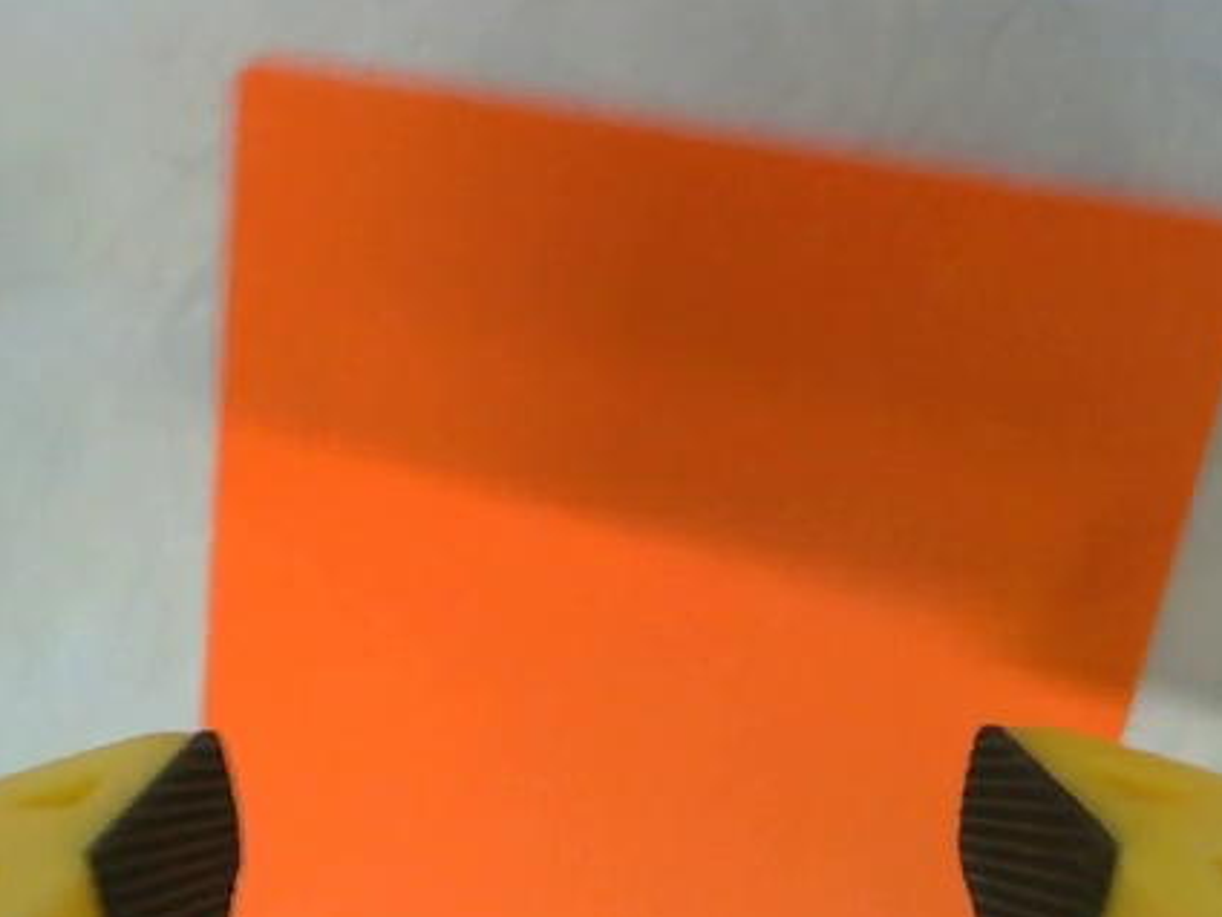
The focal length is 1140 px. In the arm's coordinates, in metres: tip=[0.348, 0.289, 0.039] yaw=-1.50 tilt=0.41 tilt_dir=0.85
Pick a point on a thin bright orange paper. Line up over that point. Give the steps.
Thin bright orange paper: pixel (681, 474)
Where the gripper would land: (674, 651)
Gap right in the picture ~ 0.000 m
Gap up in the picture ~ 0.020 m
Picture right, in the arm's axes = (cos(yaw), sin(yaw)) = (cos(-1.50), sin(-1.50)) = (0.071, -0.997)
Picture up, in the arm's axes = (-sin(yaw), cos(yaw)) = (0.997, 0.071)
Move = gap right * picture right + gap up * picture up = 0.000 * (0.071, -0.997) + 0.020 * (0.997, 0.071) = (0.020, 0.001) m
Target = tip + move = (0.348, 0.289) + (0.020, 0.001) = (0.368, 0.290) m
Length of the move = sqrt(0.020**2 + 0.001**2) = 0.02002 m
Lined up already (within 0.02 m)? 0.02002 >= 0.02, so no
